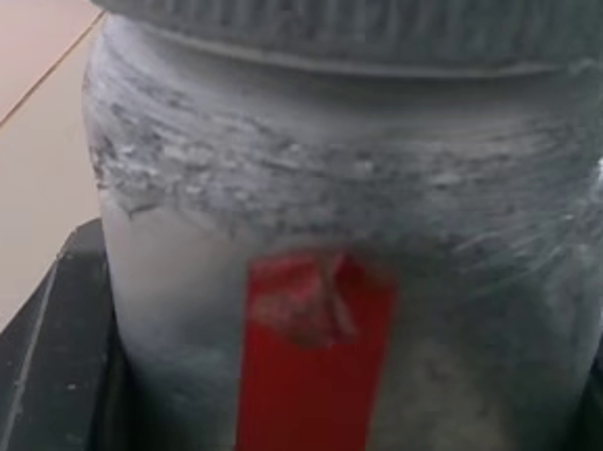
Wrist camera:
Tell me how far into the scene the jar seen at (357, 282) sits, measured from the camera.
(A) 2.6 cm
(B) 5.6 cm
(B)
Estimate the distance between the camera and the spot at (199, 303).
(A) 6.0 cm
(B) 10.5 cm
(A)
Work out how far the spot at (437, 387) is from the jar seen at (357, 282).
1.1 cm
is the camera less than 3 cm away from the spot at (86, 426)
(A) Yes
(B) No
(B)
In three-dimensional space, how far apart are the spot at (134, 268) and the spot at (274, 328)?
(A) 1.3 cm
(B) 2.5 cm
(A)
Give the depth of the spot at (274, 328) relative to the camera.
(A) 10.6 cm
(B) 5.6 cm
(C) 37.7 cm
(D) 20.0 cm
(B)
